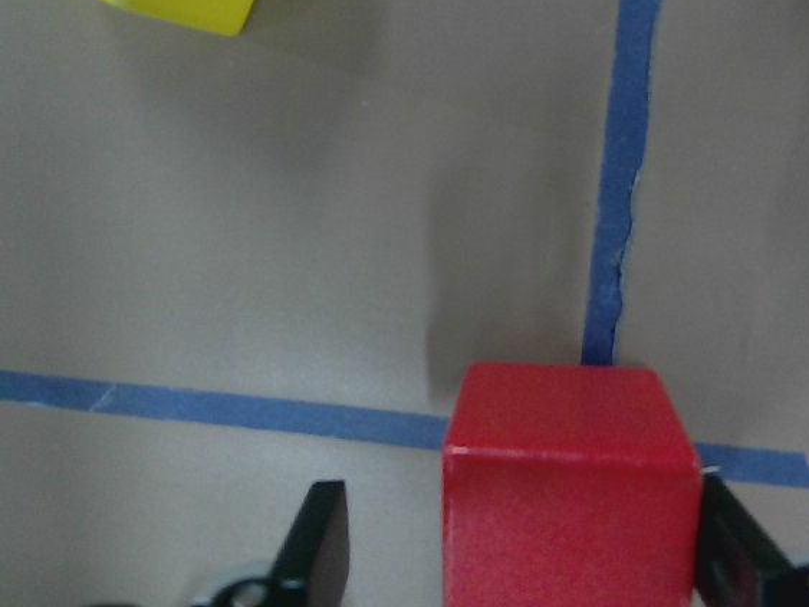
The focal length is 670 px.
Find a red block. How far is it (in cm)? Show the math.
Location: (568, 485)
Endpoints: (443, 485), (701, 485)
Size in the image = 701 − 443 = 258 px
Real size ≈ 5.0 cm
Distance from the camera = focal length × real size / size in the image = 670 × 5.0 / 258 = 13.0 cm
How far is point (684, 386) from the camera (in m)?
0.173
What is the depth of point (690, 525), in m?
0.130
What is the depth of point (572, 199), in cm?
16.7
